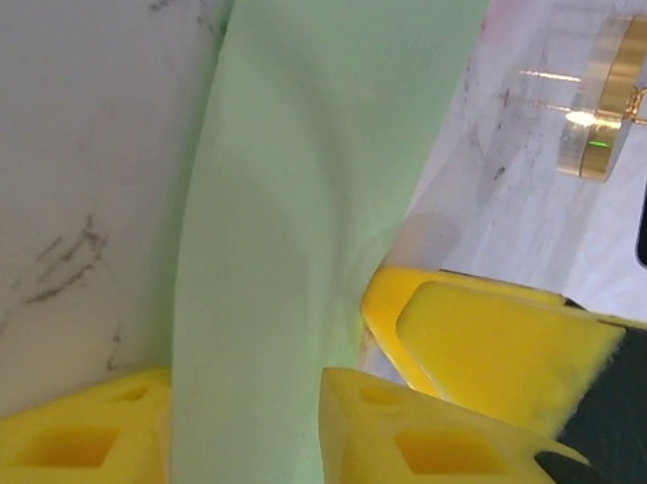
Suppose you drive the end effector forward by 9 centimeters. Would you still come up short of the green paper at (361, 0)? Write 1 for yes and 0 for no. 0
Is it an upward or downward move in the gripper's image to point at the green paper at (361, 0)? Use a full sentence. From the wrist cam's viewpoint, getting the tool on the green paper at (361, 0) means going up.
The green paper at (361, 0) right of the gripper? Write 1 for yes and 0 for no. 1
